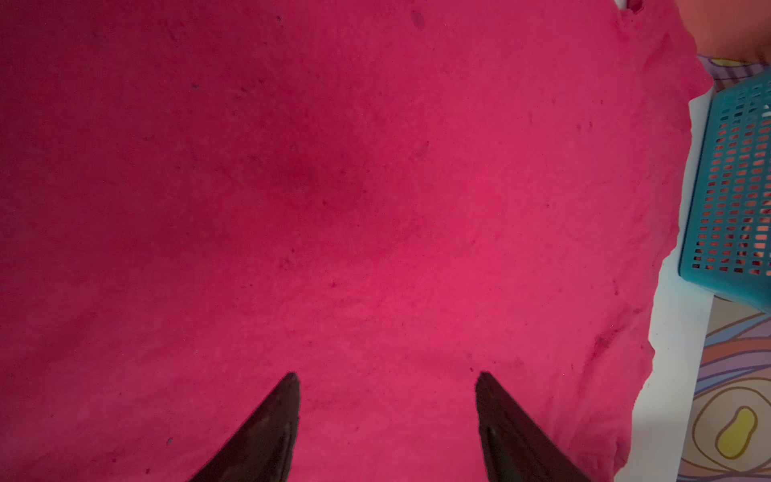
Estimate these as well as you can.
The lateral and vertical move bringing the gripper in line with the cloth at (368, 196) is 10 mm to the left and 32 mm up.
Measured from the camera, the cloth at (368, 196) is 171 mm away.
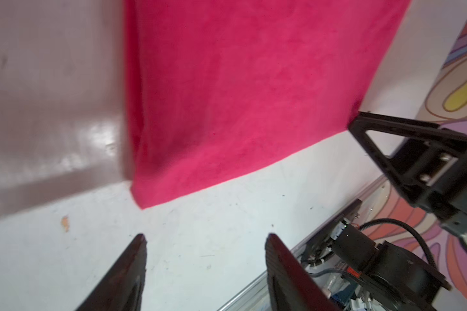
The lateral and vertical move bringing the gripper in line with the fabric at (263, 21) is 28 mm to the right and 83 mm up.
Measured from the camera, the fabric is 99 mm away.
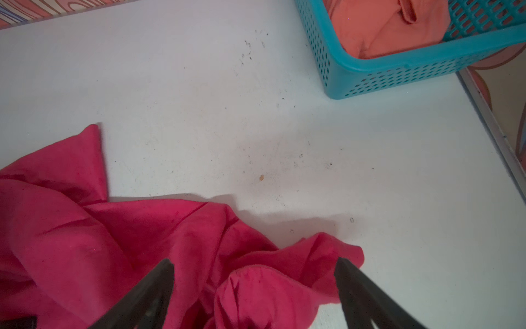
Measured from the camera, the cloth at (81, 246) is 219 mm away.
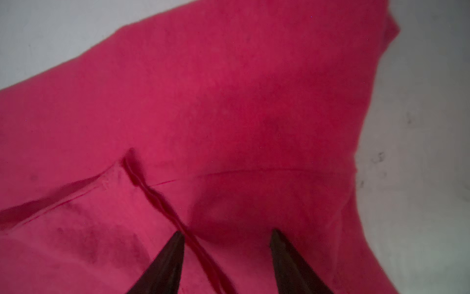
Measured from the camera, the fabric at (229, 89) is 94 mm away.
